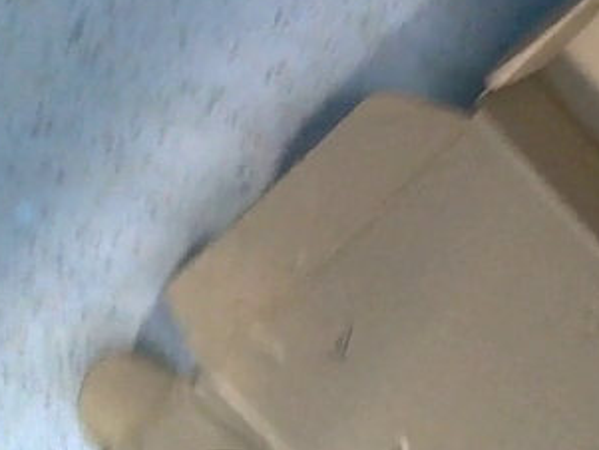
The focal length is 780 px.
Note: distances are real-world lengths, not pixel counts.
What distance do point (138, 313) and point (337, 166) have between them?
0.10m

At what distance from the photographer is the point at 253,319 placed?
313 mm

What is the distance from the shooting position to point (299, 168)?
12.23 inches

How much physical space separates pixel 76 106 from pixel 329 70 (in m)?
0.10

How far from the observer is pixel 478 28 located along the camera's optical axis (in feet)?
1.10

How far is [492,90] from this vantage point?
31.5 centimetres

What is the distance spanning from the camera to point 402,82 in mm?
332

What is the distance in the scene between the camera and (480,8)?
0.33 metres

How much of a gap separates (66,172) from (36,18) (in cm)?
5.6

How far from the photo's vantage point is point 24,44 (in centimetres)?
29.5

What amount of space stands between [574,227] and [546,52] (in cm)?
7.5

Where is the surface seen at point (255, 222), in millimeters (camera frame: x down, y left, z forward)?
(-1, 16, 312)

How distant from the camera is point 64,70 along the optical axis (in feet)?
0.98

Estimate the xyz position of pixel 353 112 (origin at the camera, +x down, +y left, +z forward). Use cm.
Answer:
(-4.5, -2.2, 30.8)

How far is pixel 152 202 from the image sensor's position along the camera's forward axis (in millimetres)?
317

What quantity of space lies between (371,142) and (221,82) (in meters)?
0.06

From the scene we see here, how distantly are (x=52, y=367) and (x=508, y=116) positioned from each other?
208mm

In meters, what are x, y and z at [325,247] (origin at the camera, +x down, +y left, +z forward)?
(0.009, -0.011, 0.311)
